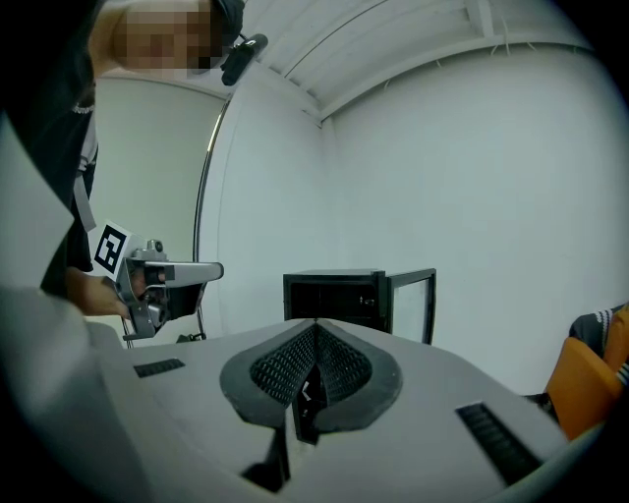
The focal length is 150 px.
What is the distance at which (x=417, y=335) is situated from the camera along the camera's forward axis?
55.8cm

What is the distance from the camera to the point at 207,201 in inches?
27.38

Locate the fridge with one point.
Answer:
(338, 292)

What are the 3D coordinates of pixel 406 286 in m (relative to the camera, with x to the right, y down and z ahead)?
(0.336, 0.139, 0.495)

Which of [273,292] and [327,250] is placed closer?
[273,292]

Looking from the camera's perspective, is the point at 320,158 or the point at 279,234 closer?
the point at 279,234

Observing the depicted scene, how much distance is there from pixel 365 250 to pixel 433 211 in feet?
1.90

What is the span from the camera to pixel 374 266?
1104mm

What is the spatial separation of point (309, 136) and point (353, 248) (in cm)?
124.3

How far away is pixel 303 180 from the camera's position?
1230mm

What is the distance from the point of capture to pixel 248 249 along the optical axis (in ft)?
2.82

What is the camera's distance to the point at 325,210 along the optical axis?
1412 mm

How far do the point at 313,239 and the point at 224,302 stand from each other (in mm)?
815

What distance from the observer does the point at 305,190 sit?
4.051ft

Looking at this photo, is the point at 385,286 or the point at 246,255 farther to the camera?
the point at 246,255

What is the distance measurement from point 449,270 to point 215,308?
139.8cm

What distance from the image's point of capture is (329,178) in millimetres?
1399

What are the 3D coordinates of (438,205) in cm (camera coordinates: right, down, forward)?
(80.8, -28.5, 79.5)
